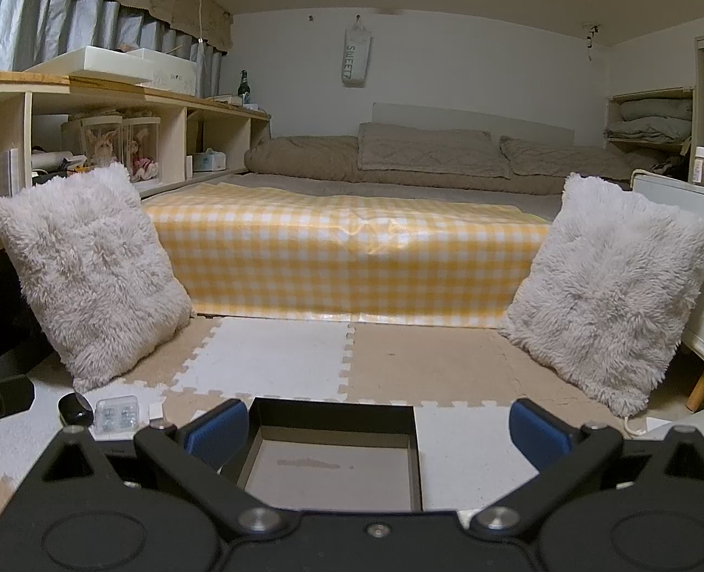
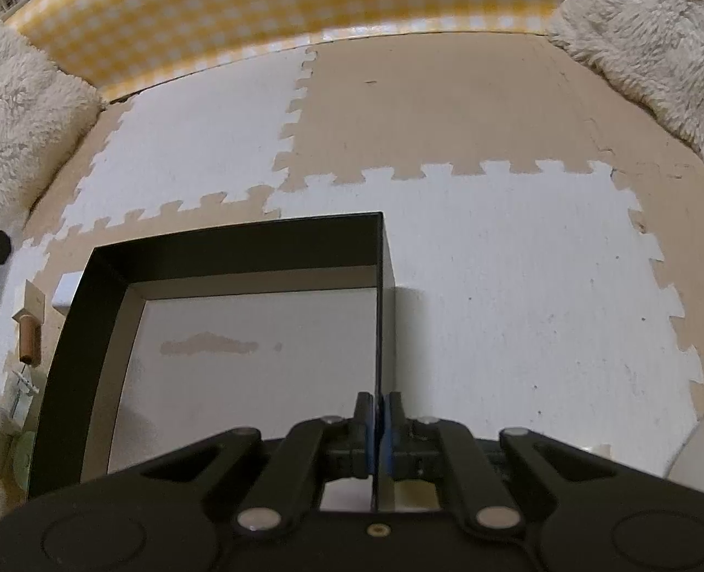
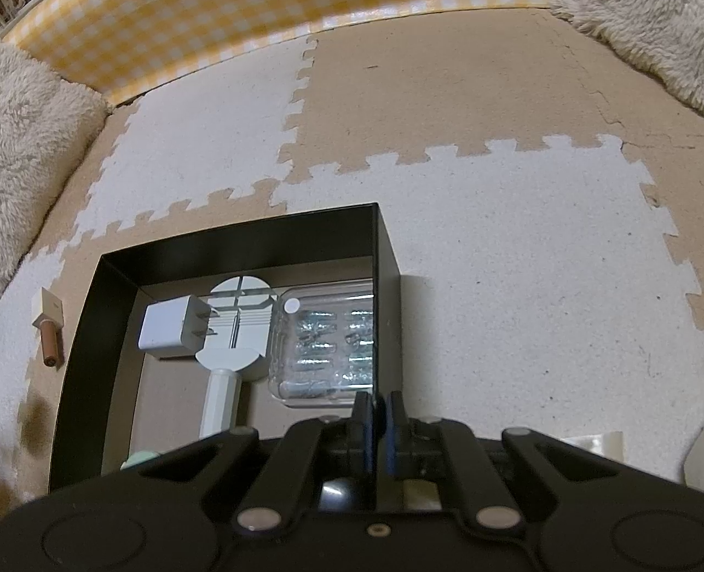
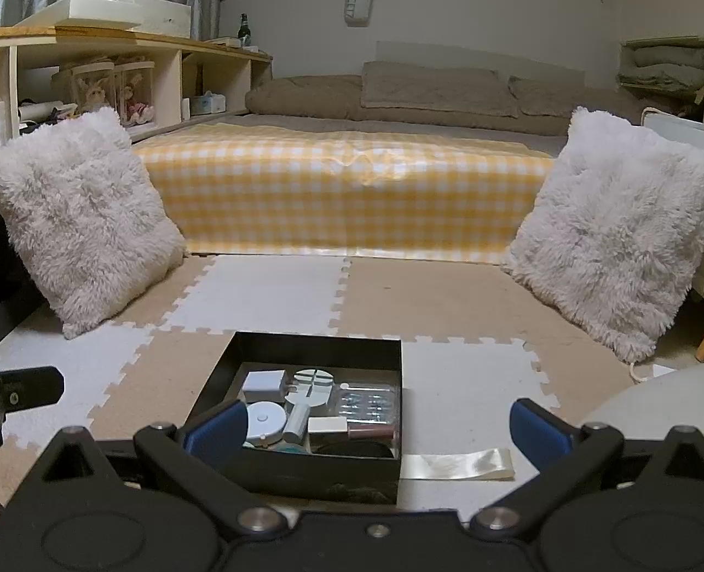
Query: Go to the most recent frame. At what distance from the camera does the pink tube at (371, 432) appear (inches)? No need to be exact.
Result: 16in
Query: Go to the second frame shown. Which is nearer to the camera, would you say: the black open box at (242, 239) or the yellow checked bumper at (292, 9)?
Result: The black open box
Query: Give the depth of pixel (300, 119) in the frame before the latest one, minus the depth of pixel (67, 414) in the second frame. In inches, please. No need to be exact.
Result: 7in
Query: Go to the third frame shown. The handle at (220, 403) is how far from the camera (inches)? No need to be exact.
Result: 9in
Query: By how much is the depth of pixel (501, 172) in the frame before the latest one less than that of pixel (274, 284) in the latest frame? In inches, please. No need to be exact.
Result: 18in
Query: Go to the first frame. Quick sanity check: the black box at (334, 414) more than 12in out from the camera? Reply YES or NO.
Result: YES
